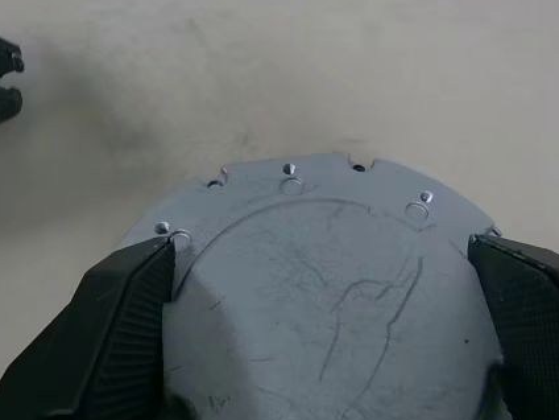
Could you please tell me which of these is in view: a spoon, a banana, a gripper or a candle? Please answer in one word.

Gripper

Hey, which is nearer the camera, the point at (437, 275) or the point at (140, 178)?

The point at (437, 275)

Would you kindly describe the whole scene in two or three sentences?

A scuffed, rounded grey object with small holes and notches along its rim sits between two black gripper fingers. The surface behind it is plain and pale beige, and part of another dark object shows at the left edge.

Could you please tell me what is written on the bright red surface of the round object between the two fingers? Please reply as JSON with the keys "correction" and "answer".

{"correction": "The round object is grey, not bright red.", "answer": "No readable writing can be made out on it; its surface has scratches and dark marks."}

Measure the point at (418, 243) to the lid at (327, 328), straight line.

About 2.5 cm

